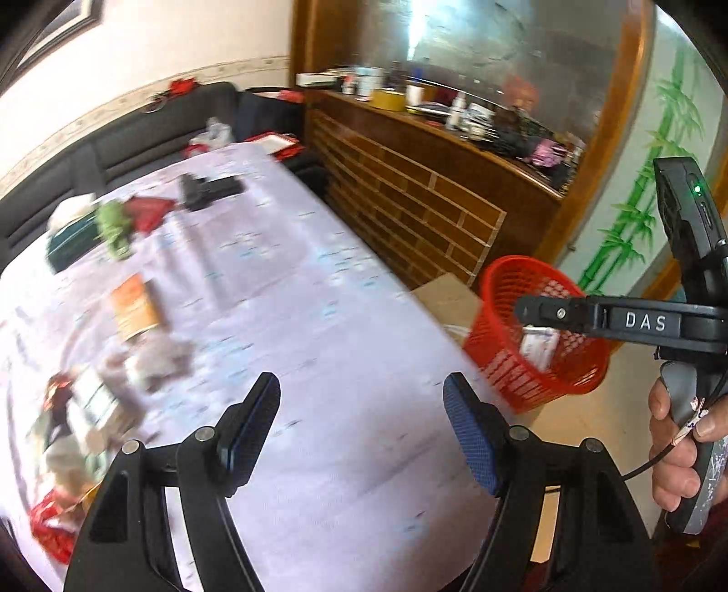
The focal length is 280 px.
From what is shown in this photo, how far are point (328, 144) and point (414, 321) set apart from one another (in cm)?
96.3

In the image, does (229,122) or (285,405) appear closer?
(285,405)

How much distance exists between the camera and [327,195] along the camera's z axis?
1.135 meters

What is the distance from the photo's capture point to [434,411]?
237 millimetres

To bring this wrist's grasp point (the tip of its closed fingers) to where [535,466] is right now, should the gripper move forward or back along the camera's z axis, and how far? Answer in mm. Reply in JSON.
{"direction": "back", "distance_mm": 74}

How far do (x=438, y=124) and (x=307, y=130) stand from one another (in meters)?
0.815

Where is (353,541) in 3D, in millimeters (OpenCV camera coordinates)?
(-8, 186, 160)

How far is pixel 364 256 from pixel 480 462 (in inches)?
12.18

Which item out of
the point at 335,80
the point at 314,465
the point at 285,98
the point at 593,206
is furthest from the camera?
the point at 285,98

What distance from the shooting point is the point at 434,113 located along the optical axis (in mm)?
586

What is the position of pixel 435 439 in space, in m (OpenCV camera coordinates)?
(0.064, 0.120, 0.221)

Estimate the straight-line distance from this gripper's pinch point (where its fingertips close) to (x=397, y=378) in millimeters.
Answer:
136

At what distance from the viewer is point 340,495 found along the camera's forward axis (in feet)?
0.611

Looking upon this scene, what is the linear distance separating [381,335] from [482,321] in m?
0.128

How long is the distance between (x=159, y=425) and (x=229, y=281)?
18.7cm

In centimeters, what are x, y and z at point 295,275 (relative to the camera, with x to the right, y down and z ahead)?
(-8.1, -3.3, 32.8)

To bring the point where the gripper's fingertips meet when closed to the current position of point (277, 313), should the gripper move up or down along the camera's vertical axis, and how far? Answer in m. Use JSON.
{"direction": "up", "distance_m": 0.024}

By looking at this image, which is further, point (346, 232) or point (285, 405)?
point (346, 232)

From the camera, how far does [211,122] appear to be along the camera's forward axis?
1.002m

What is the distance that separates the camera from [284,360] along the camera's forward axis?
25.8cm

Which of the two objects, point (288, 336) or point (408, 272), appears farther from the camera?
point (408, 272)

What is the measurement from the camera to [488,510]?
0.579ft

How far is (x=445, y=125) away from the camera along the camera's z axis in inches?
22.81

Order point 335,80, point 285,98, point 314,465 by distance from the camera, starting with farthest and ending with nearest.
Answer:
point 285,98 → point 335,80 → point 314,465

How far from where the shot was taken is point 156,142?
91.9 centimetres

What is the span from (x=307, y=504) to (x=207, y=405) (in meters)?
0.127

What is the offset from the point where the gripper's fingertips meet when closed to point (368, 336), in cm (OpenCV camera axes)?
(0.6, -0.1, 15.3)
